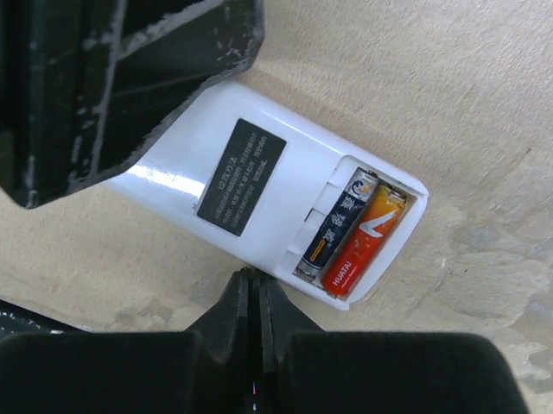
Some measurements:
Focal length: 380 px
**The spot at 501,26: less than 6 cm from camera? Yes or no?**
no

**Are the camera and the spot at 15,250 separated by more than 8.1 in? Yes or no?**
no

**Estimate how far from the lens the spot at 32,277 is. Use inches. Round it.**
7

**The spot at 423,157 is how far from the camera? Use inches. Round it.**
5

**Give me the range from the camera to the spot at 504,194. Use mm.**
133

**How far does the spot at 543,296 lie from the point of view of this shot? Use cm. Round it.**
14

